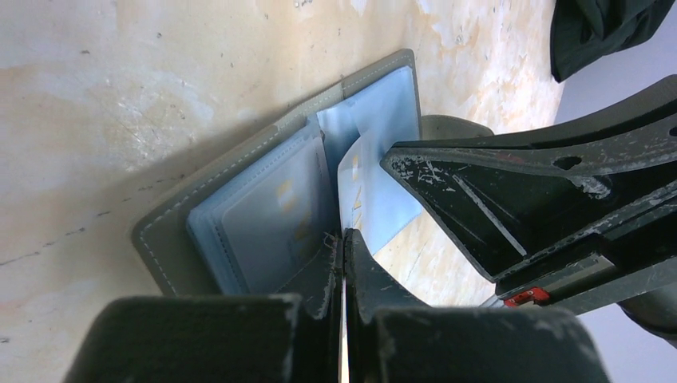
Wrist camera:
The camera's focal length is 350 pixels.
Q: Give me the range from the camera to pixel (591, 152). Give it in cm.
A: Approx. 12.7 centimeters
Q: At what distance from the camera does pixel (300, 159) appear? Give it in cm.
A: Approx. 12.7 centimeters
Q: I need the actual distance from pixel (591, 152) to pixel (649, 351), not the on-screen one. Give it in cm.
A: Approx. 65.5 centimeters
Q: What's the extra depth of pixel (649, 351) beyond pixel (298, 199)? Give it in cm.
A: Approx. 43.0 centimeters
